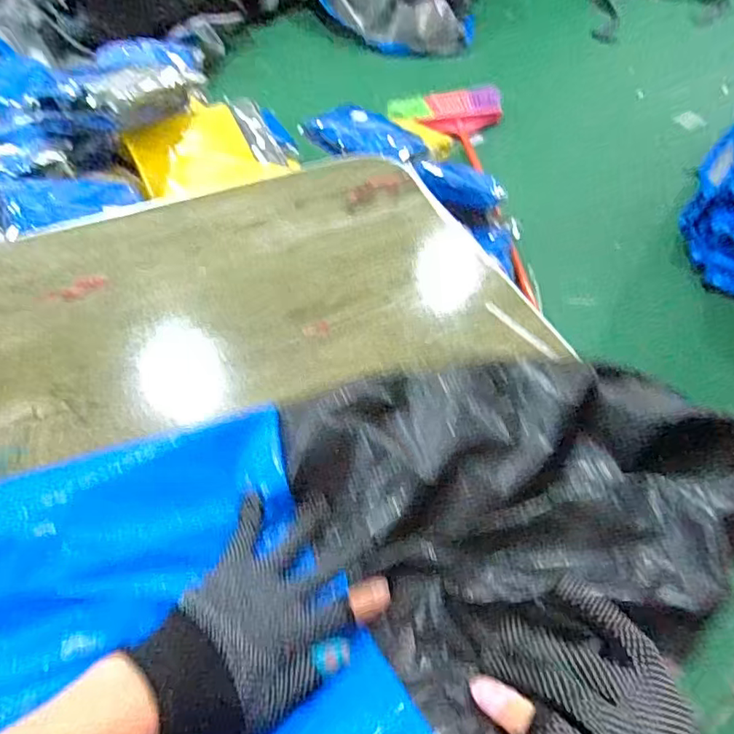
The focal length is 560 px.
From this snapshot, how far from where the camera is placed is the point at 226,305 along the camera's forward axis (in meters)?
0.575

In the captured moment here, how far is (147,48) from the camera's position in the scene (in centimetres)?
121.6

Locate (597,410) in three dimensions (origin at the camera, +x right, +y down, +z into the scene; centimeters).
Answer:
(17.7, 3.3, 43.0)

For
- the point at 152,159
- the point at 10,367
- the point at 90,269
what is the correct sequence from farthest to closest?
1. the point at 152,159
2. the point at 90,269
3. the point at 10,367

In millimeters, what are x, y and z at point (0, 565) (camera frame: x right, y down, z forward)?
(-248, 134, 380)

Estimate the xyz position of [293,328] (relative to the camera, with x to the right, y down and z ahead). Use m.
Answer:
(-0.073, -0.038, 0.559)

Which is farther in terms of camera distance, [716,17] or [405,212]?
[716,17]

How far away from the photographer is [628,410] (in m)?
0.422

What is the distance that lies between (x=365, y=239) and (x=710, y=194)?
40.31 inches

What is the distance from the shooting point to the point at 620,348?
4.160 ft

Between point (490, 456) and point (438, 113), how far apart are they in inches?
58.23

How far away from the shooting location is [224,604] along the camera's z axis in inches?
14.05

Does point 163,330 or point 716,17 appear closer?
point 163,330

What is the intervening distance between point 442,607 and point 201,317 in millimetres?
358

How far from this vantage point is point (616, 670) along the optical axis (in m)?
0.310

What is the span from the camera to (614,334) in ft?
4.180

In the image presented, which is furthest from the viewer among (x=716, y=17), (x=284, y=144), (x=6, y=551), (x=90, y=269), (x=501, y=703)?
(x=716, y=17)

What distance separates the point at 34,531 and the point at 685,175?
168.7 centimetres

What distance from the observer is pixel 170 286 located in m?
0.588

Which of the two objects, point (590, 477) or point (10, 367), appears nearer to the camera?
point (590, 477)

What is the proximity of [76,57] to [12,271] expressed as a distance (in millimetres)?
1580

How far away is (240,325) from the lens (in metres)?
0.558

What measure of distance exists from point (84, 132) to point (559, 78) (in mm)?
1576
